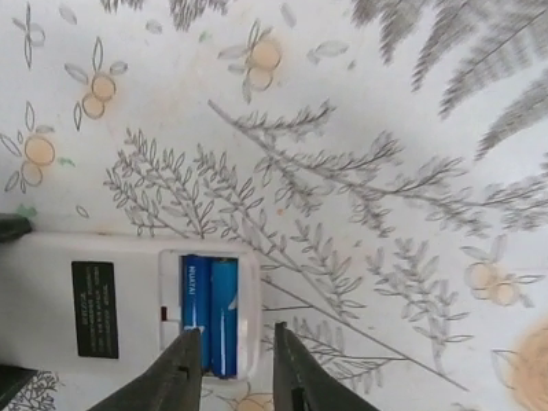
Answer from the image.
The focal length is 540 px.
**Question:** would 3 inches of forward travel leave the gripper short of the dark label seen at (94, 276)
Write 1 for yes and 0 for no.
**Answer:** 0

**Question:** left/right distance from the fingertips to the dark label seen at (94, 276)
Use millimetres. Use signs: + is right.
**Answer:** -53

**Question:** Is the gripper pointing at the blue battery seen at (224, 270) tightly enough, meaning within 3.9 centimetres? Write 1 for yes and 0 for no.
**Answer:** 1

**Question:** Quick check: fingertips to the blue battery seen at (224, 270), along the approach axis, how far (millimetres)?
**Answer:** 43

